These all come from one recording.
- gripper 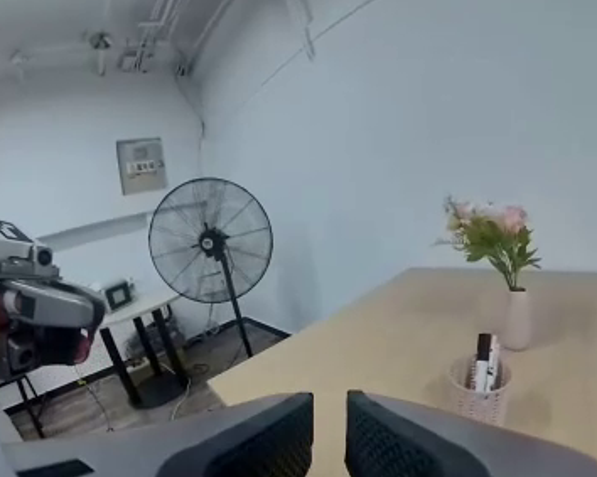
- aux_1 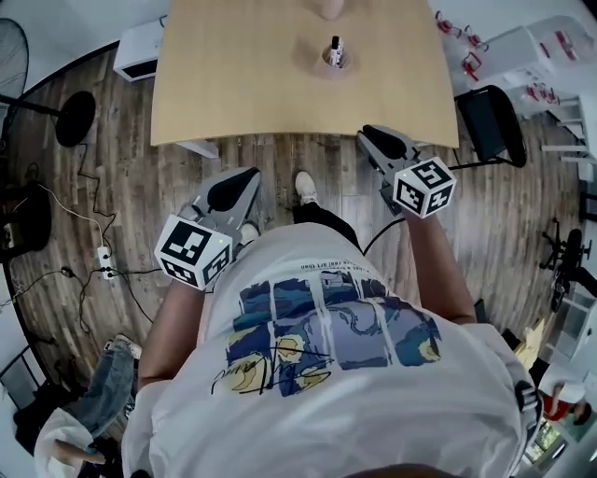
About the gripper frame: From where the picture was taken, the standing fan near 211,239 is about 5.0 feet away.
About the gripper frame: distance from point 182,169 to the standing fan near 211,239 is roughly 4.5 feet
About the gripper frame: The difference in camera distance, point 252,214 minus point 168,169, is -2.9 feet.
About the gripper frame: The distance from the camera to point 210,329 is 8.5 feet.
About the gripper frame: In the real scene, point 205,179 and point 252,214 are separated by 1.2 feet, point to point.
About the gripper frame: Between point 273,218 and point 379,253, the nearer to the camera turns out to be point 379,253.
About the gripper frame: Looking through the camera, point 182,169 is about 8.3 feet away.
